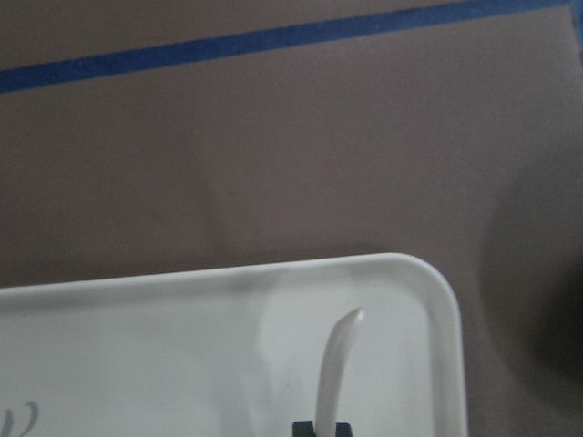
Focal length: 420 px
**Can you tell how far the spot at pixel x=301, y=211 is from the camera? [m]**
Roughly 0.199m from the viewpoint.

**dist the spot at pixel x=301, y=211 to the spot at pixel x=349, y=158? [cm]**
Around 3.5cm, point to point.

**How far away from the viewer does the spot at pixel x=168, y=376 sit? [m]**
The spot at pixel x=168, y=376 sits about 0.186m away.

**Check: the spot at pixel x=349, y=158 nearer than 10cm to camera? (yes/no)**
no

